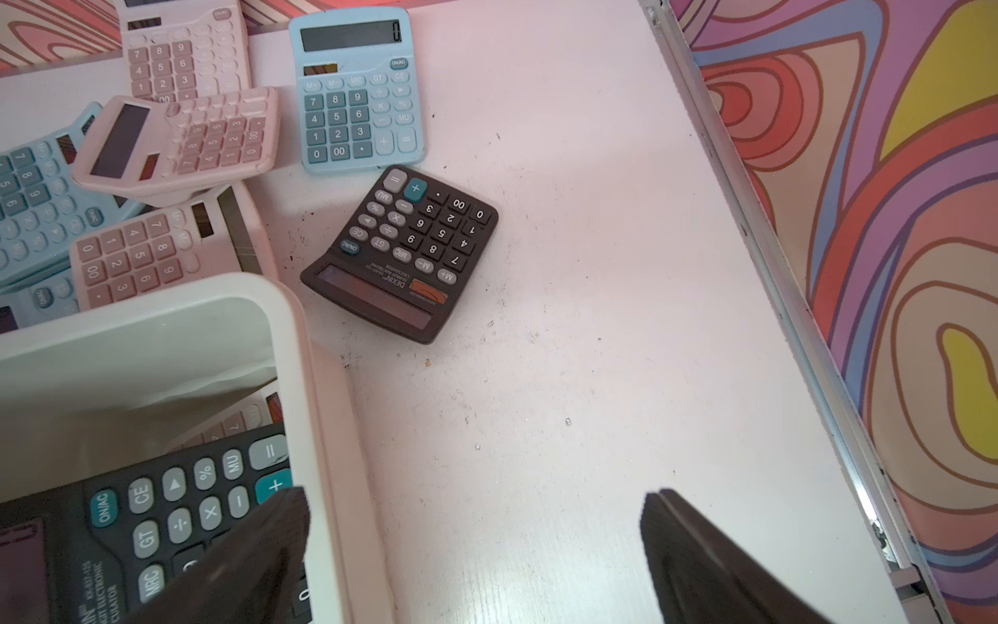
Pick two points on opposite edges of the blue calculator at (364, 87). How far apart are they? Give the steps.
Real size ≈ 11.9 cm
Endpoints: (297, 95), (417, 82)
Apparent size = √((417 − 297)² + (95 − 82)²) = 121 px
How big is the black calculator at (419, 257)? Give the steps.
Real size ≈ 11.8 cm
Endpoints: (349, 221), (467, 282)
Apparent size = √((467 − 349)² + (282 − 221)²) = 133 px
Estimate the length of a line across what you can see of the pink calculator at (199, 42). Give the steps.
Real size ≈ 12.2 cm
Endpoints: (123, 54), (246, 36)
Apparent size = √((246 − 123)² + (54 − 36)²) = 124 px
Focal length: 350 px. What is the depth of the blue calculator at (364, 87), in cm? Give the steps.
Distance from the camera = focal length × real size / apparent size = 350 × 11.9 / 121 = 34.4 cm
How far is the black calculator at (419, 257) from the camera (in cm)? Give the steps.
Distance from the camera = focal length × real size / apparent size = 350 × 11.8 / 133 = 31.1 cm
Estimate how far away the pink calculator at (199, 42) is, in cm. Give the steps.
Distance from the camera = focal length × real size / apparent size = 350 × 12.2 / 124 = 34.4 cm
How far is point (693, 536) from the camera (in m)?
0.07
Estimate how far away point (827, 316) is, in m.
0.33
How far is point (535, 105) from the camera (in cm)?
37.0
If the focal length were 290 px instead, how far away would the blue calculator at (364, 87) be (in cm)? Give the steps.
Distance from the camera = focal length × real size / apparent size = 290 × 11.9 / 121 = 28.5 cm
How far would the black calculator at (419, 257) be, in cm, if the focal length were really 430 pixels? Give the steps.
Distance from the camera = focal length × real size / apparent size = 430 × 11.8 / 133 = 38.2 cm
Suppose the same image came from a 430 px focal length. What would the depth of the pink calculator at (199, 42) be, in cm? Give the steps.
Distance from the camera = focal length × real size / apparent size = 430 × 12.2 / 124 = 42.3 cm
